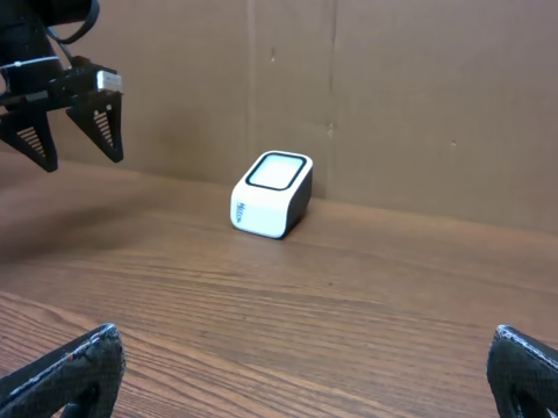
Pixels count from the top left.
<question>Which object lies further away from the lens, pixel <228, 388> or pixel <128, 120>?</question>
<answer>Pixel <128, 120> is farther.</answer>
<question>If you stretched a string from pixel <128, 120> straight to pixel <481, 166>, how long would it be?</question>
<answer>That's roughly 65.2 cm.</answer>
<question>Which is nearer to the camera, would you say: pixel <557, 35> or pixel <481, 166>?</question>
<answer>Pixel <557, 35>.</answer>
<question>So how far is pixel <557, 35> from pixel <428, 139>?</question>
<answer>Around 20.2 cm, point to point.</answer>
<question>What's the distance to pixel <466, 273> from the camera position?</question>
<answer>About 44.6 cm from the camera.</answer>
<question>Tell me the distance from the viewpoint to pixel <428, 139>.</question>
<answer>It's 55.8 cm away.</answer>
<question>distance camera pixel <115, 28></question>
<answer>It's 70.2 cm away.</answer>
